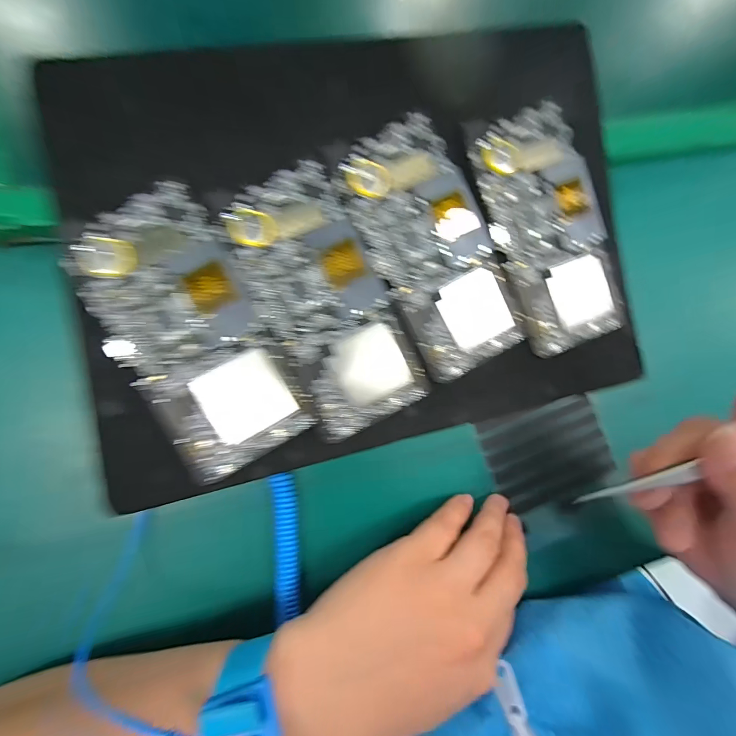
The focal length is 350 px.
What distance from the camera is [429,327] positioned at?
221 mm

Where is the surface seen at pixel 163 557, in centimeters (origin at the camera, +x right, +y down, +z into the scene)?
(-12.0, 11.1, 20.4)

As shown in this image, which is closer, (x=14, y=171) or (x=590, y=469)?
(x=14, y=171)

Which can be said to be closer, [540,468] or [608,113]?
[540,468]

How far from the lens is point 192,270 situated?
190 mm

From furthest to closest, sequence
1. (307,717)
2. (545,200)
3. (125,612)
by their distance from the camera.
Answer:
(545,200), (125,612), (307,717)

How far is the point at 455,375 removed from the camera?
225mm

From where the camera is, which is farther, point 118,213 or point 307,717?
point 118,213

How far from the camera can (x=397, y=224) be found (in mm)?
214

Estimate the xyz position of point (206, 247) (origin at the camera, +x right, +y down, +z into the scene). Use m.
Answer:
(-0.089, -0.066, 0.191)

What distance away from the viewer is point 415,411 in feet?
0.727

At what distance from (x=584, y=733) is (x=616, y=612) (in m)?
0.080

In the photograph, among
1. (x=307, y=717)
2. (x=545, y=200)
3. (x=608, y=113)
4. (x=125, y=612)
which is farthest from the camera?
(x=608, y=113)

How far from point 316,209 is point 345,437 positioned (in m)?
0.136

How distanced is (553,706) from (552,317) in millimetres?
208

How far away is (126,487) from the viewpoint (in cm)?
18.5

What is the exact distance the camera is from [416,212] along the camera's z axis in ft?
0.707

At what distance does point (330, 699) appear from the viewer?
14.1 centimetres

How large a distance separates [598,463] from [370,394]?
0.574 feet

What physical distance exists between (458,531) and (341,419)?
0.092 m

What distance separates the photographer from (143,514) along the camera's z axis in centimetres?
20.4

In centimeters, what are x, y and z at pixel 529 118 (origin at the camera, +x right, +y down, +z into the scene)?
(10.4, -16.1, 22.4)

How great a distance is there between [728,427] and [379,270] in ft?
0.597
